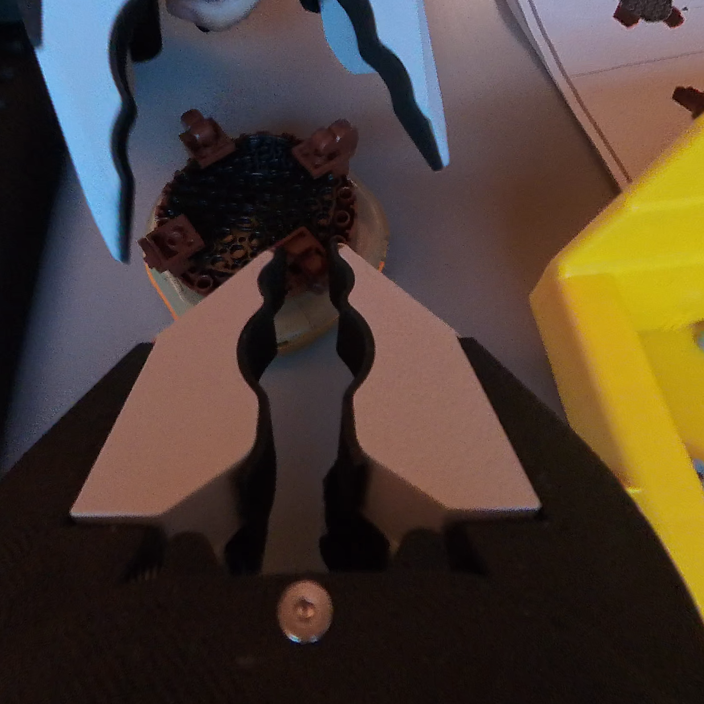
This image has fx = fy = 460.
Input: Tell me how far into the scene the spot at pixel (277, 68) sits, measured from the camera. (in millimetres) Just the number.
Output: 234
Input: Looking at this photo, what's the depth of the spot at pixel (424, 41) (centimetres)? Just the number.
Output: 14.3
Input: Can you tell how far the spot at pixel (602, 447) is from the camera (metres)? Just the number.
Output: 0.134
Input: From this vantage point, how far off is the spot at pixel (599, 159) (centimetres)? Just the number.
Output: 21.2
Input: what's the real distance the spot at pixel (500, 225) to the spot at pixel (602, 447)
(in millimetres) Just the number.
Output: 106
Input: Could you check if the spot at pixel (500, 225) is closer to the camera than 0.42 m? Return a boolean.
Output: True
